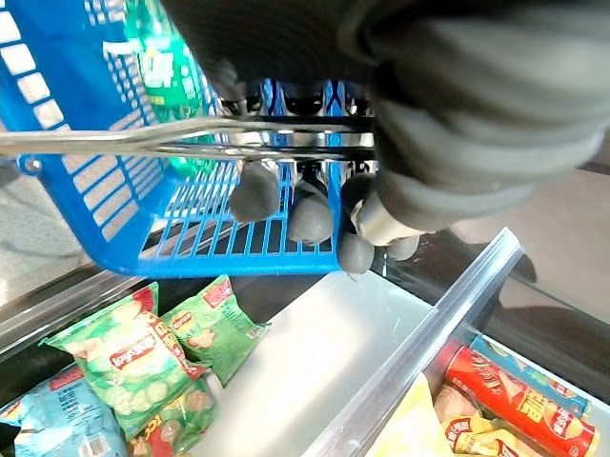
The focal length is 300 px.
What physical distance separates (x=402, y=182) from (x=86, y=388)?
0.567m

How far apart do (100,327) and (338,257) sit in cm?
48.4

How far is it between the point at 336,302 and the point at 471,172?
75.0cm

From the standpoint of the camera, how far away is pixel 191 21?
0.065 metres

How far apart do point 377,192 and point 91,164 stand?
0.241 meters

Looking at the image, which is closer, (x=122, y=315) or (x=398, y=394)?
(x=398, y=394)

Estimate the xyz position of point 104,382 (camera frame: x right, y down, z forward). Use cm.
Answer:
(-31.1, 20.6, 44.7)

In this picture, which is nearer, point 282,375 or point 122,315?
point 122,315

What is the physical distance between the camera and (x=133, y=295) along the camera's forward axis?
0.489 metres

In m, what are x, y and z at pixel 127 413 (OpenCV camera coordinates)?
(-0.281, 0.258, 0.456)

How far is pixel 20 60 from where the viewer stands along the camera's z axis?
16.5 centimetres

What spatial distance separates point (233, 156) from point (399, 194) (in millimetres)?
68

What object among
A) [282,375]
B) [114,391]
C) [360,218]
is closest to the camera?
[360,218]

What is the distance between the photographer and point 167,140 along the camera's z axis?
10.6 centimetres

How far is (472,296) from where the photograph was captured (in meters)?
0.408

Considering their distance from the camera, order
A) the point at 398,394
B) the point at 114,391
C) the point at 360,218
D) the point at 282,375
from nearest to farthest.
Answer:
the point at 360,218 < the point at 398,394 < the point at 114,391 < the point at 282,375

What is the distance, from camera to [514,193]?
0.069 meters

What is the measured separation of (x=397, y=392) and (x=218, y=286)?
40.4 centimetres

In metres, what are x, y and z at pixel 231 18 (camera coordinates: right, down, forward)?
(-0.017, -0.048, 0.063)

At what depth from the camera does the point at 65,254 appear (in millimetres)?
492

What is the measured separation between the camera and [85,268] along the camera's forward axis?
51.8 centimetres

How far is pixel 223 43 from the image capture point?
7.0cm

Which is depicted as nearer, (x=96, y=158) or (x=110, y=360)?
(x=96, y=158)
